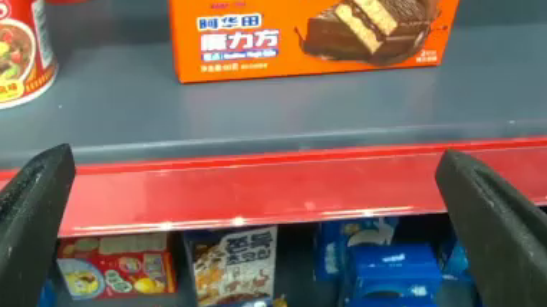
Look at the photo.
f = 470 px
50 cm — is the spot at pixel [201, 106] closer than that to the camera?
yes

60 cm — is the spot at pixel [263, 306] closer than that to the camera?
yes

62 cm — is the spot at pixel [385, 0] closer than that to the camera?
yes

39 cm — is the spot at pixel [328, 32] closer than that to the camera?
yes

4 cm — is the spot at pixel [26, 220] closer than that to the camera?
no

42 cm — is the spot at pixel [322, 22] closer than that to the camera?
yes

